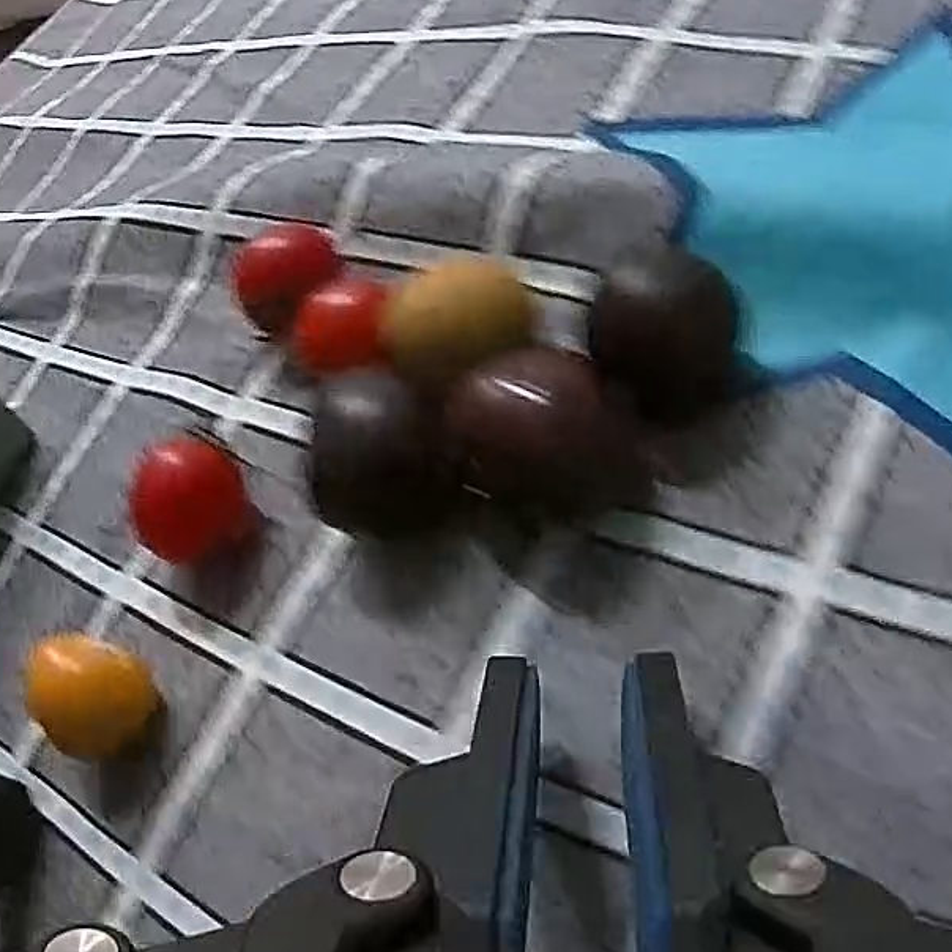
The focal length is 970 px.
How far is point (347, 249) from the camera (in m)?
0.20
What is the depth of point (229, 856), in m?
0.13
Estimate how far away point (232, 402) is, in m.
0.19
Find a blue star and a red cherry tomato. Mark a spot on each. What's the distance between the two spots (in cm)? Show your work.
Blue star: at (897, 246), depth ≈ 15.5 cm
Red cherry tomato: at (284, 260), depth ≈ 18.3 cm
Difference across the image ≈ 11.1 cm
Depth difference = 18.3 − 15.5 = 2.8 cm
Total distance = √(difference across the image² + depth difference²) = √(11.1² + 2.8²) = 11.4 cm
